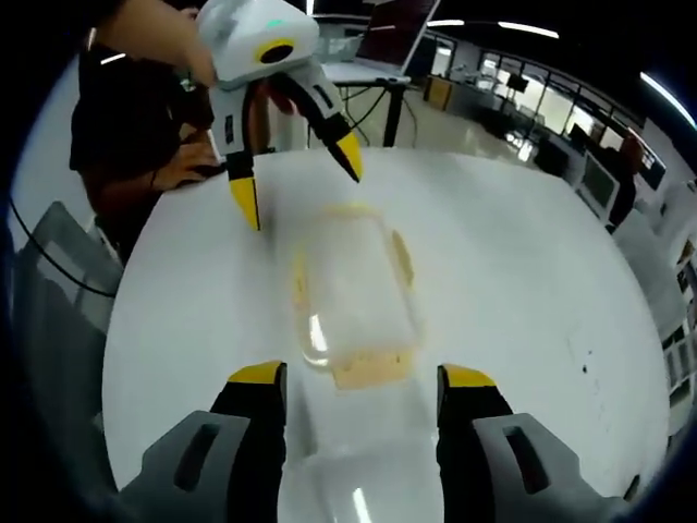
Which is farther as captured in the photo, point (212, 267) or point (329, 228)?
point (329, 228)

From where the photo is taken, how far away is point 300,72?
0.460ft

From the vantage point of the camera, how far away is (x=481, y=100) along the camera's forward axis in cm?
322.1

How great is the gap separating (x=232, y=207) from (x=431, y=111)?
4.62m

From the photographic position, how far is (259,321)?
190 mm

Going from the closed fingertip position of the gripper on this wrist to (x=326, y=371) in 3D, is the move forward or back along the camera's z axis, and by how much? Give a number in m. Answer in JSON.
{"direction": "forward", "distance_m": 0.042}

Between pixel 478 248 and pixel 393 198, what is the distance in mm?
136

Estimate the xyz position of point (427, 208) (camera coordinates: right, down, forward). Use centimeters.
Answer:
(9.8, -8.1, 31.1)

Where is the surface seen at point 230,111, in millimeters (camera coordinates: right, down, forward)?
(-100, -121, 130)

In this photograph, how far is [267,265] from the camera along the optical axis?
228 mm

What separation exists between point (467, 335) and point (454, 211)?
0.625 ft

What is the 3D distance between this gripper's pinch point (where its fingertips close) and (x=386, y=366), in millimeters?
56

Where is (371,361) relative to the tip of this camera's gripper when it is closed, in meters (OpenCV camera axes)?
(0.000, 0.023, 0.049)

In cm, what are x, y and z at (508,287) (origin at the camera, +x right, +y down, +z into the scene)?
(18.1, 2.6, 23.7)

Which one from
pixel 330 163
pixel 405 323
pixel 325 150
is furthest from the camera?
pixel 325 150

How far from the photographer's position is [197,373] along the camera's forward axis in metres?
0.15

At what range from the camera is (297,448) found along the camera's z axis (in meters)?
0.13

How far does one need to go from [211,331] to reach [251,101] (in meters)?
0.20

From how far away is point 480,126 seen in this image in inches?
139.05

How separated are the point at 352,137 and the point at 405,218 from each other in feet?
0.45

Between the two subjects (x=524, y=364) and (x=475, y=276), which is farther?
(x=475, y=276)

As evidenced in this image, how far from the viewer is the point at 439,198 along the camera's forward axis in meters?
0.33

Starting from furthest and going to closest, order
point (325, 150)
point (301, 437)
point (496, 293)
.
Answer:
point (325, 150), point (496, 293), point (301, 437)

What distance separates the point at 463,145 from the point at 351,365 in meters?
3.37

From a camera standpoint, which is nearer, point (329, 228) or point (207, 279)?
point (207, 279)

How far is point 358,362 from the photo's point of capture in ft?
0.58

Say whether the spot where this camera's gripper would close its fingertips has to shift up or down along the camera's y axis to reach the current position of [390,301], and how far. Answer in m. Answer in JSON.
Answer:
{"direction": "up", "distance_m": 0.022}
